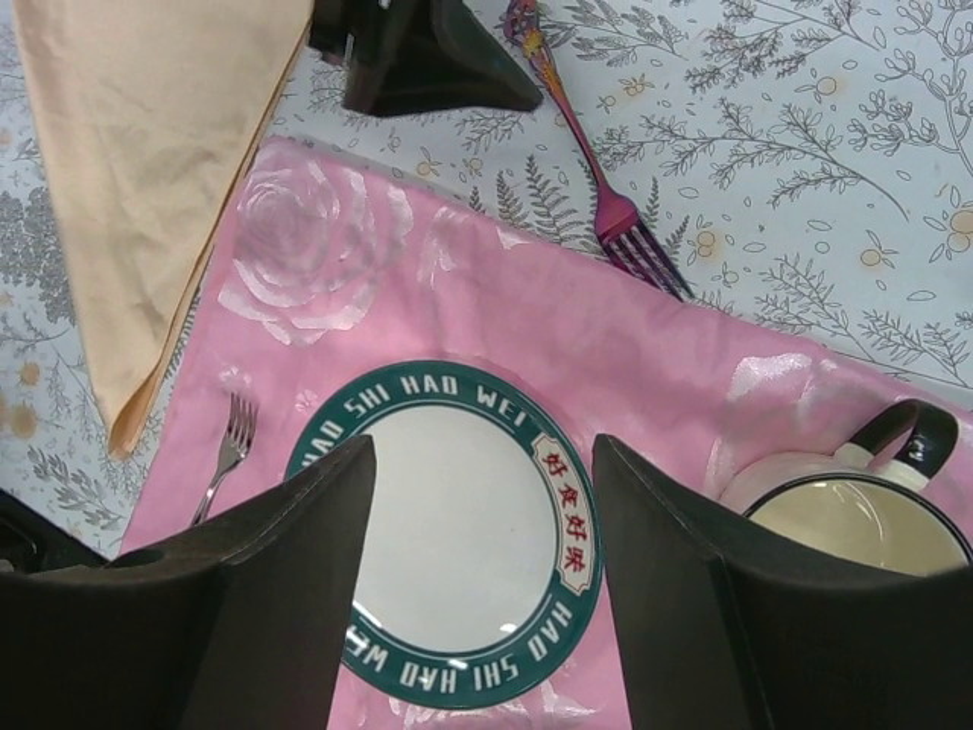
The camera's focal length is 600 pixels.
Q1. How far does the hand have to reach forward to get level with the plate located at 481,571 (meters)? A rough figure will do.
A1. 0.05 m

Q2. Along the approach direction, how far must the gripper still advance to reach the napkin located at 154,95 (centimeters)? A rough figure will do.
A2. 35 cm

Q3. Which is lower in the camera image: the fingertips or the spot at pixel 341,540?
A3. the spot at pixel 341,540

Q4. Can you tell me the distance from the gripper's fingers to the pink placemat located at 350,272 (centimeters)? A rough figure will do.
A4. 25 cm

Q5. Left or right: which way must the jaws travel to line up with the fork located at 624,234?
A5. right

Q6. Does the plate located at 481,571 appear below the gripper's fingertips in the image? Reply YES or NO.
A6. YES

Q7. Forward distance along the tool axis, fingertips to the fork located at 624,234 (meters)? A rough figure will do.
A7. 0.18 m

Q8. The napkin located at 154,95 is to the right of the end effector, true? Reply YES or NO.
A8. NO

